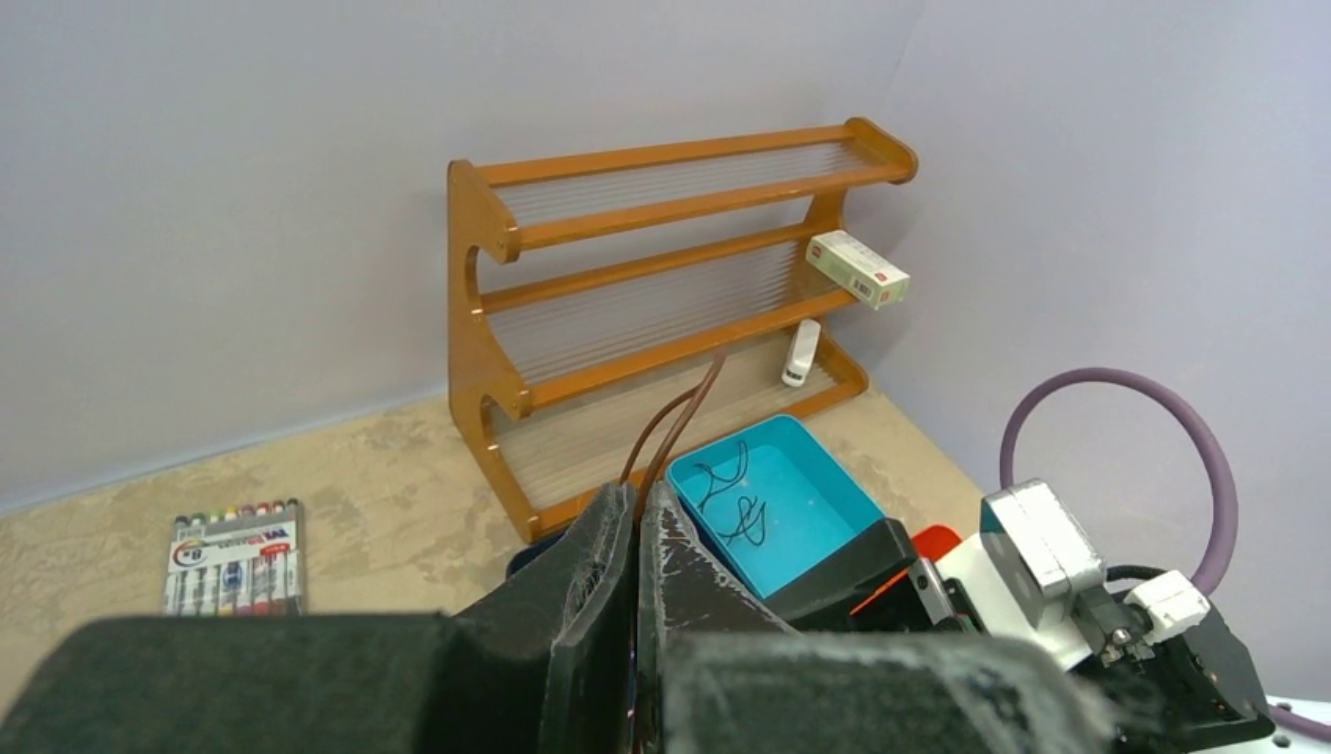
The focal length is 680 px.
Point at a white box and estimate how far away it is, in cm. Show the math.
Pixel: (838, 255)
Opposite edges: (813, 237), (900, 298)
Apparent size = √((900 − 813)² + (298 − 237)²) = 106 px
Physical size ≈ 12.5 cm
Depth = focal length × physical size ÷ apparent size = 680 × 12.5 ÷ 106 = 80.2 cm
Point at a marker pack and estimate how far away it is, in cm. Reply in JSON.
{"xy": [233, 558], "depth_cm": 56.2}
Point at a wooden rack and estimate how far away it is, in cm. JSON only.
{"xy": [534, 204], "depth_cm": 54.8}
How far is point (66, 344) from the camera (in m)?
0.50
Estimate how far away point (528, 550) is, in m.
0.62
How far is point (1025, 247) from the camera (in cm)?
75.2
